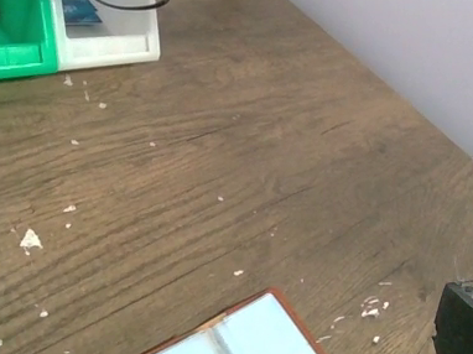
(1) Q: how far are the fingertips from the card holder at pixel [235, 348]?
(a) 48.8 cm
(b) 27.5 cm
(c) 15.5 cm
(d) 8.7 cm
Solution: (b) 27.5 cm
